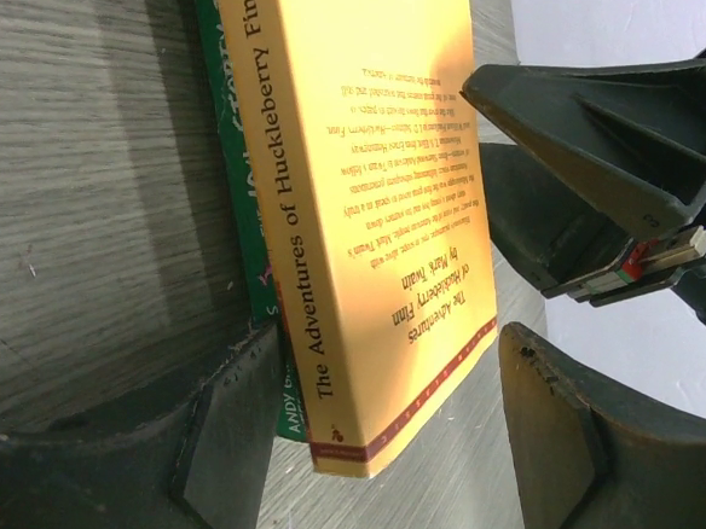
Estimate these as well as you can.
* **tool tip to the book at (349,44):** 77 millimeters
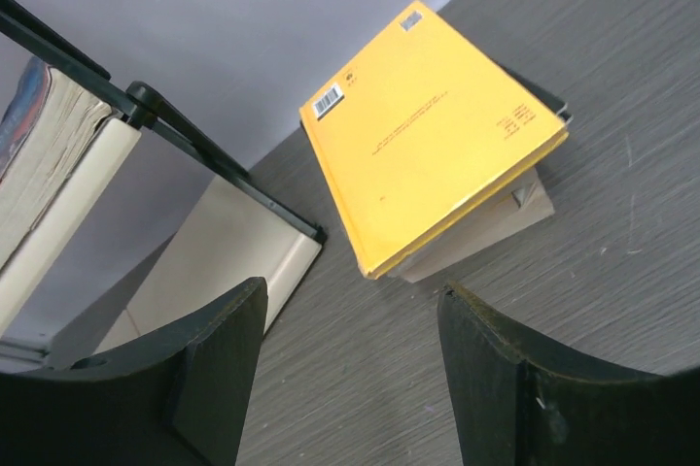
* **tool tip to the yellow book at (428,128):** 178 millimeters
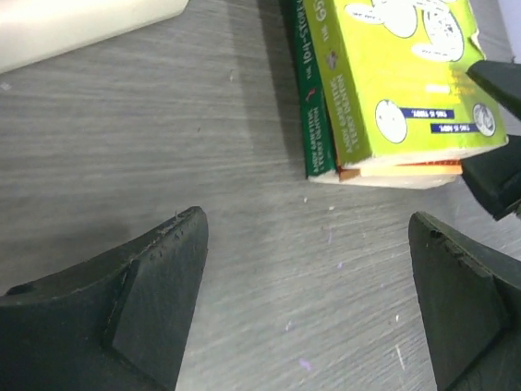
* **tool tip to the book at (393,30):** 132 millimeters
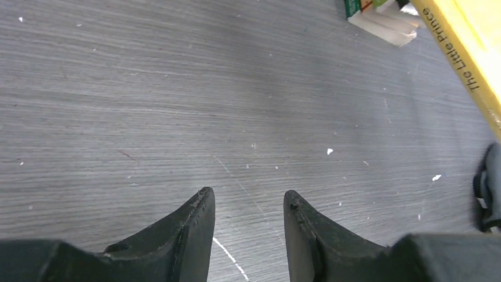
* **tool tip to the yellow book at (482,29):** 146 millimeters
